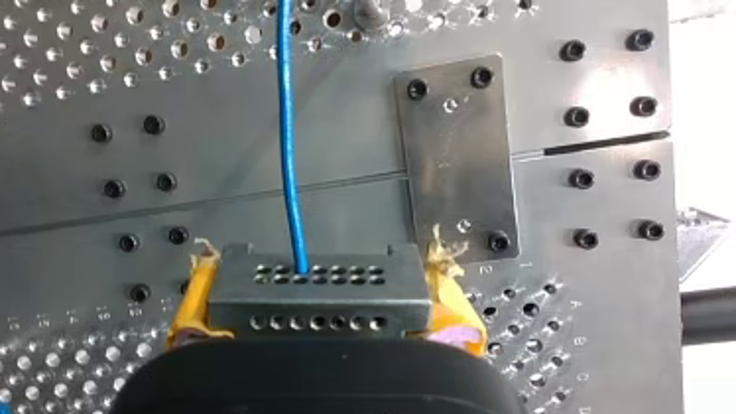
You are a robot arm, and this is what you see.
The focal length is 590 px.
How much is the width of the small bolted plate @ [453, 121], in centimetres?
4.9 centimetres or so.

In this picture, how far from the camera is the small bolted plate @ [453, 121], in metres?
That's 0.291 metres.

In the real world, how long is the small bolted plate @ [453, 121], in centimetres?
I make the small bolted plate @ [453, 121] about 9.9 centimetres.

